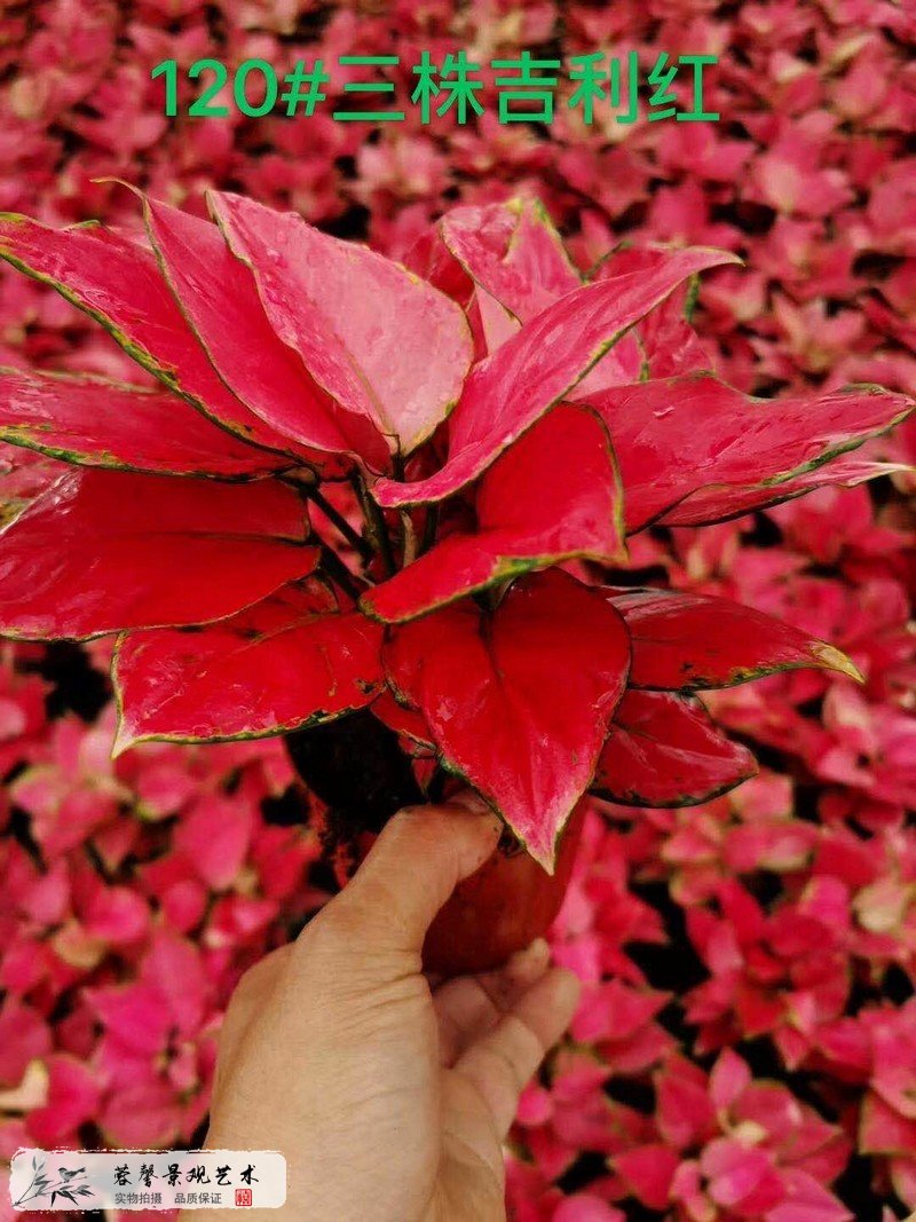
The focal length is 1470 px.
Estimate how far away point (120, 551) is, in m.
0.52
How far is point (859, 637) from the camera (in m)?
0.90
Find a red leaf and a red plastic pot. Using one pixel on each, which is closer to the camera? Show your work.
Red leaf: pixel (542, 370), depth ~ 46.6 cm
Red plastic pot: pixel (491, 904), depth ~ 66.1 cm
Depths: 46.6 < 66.1
Closer to the camera: red leaf
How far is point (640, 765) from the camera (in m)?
0.60
